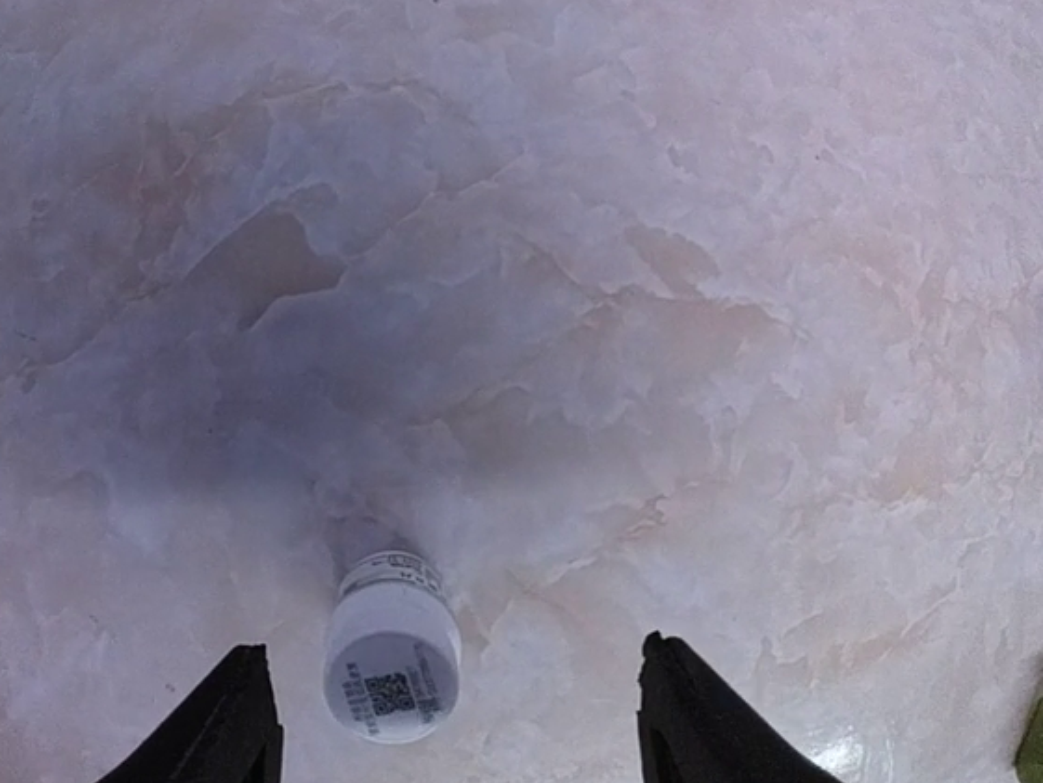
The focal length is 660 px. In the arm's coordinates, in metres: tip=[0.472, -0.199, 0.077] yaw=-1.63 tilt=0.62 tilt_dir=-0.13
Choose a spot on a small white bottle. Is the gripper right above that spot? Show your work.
Small white bottle: at (393, 674)
Where the gripper would land: (453, 640)
Offset right in the picture ≈ -0.012 m
Offset up in the picture ≈ -0.006 m
Picture right, in the arm's axes = (cos(yaw), sin(yaw)) = (cos(-1.63), sin(-1.63)) = (-0.059, -0.998)
Picture up, in the arm's axes = (-sin(yaw), cos(yaw)) = (0.998, -0.059)
Move = offset right × picture right + offset up × picture up = -0.012 × (-0.059, -0.998) + (-0.006) × (0.998, -0.059) = (-0.005, 0.012) m
Target = tip + move = (0.472, -0.199) + (-0.005, 0.012) = (0.467, -0.187) m
Distance to move = √((-0.005)² + 0.012²) = 0.013 m
Lined up (within 0.02 m)? 0.013 < 0.02, so yes
